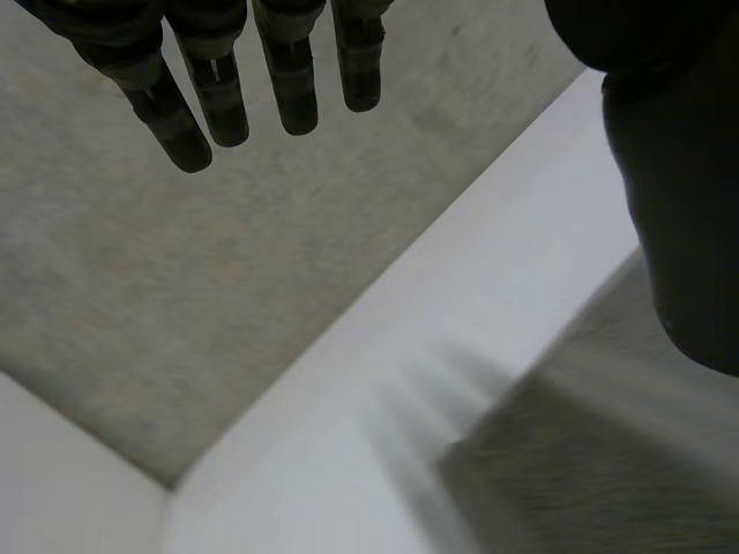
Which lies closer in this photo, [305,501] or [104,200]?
[305,501]

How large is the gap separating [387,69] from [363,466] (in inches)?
19.34

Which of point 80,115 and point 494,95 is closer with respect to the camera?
point 80,115

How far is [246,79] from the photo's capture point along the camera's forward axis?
55.0 centimetres

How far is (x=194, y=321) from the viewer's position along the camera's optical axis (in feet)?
1.88

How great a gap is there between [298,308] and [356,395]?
214 mm

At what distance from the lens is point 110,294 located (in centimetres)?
54.5

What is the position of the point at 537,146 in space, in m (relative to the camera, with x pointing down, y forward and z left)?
(-0.169, 0.565, -0.209)

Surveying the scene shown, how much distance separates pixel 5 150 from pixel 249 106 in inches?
10.71

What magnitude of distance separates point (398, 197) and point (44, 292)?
450 mm

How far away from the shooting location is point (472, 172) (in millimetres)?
643

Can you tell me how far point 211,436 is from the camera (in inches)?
23.51

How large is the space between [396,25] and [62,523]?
2.188ft

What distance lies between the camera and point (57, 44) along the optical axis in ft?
1.63

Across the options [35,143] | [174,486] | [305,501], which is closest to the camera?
[305,501]

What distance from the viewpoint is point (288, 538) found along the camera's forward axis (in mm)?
325

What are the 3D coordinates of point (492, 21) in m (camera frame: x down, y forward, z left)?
(-0.359, 0.621, -0.168)

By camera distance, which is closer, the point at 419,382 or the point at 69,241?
the point at 419,382

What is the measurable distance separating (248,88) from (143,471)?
50.2 cm

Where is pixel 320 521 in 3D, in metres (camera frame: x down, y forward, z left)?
(0.167, 0.313, 0.035)

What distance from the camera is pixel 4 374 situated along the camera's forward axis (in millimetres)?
523

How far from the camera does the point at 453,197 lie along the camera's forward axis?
0.64m

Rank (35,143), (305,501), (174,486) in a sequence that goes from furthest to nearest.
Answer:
1. (174,486)
2. (35,143)
3. (305,501)
